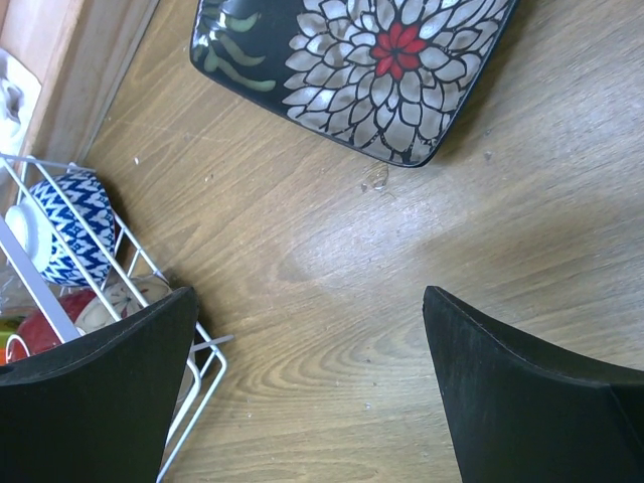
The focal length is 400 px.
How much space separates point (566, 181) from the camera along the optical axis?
179mm

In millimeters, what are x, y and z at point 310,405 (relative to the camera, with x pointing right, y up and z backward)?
(-10, -116, -282)

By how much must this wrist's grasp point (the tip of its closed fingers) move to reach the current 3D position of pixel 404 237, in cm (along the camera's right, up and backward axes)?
(5.1, 2.3, -7.8)

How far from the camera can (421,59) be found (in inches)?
7.72

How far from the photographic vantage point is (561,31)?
0.568ft

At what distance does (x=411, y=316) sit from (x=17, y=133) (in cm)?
45.2

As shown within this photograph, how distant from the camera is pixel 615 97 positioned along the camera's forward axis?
16.6 centimetres

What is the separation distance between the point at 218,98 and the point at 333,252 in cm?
14.7

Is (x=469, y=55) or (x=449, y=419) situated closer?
(x=449, y=419)

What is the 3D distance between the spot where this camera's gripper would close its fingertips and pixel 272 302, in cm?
14.6

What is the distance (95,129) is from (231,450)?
0.33 meters

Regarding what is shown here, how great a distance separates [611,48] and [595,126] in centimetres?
3.1

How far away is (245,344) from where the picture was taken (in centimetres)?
31.1

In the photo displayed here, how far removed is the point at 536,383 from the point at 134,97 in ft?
1.26

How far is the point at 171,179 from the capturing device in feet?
1.10

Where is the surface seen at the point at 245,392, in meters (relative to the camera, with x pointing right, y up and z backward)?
(-0.065, -0.121, -0.318)

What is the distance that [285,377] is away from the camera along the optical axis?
0.957ft

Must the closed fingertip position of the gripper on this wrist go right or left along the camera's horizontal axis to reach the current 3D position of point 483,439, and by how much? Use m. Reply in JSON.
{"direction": "right", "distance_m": 0.044}

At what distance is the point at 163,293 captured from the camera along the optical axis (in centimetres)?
30.4

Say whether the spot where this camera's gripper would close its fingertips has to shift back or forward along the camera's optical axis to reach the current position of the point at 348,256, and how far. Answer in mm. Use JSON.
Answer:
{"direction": "forward", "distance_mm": 99}

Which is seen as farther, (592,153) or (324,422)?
(324,422)

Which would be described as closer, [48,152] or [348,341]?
[348,341]

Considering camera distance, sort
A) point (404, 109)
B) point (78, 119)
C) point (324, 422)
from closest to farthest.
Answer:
point (404, 109) < point (324, 422) < point (78, 119)

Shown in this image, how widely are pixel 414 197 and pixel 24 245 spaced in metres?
0.33

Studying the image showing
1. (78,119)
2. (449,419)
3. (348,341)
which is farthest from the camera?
(78,119)

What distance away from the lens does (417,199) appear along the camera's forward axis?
0.22 meters

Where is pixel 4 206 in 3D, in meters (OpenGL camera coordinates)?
(-0.332, 0.038, -0.405)
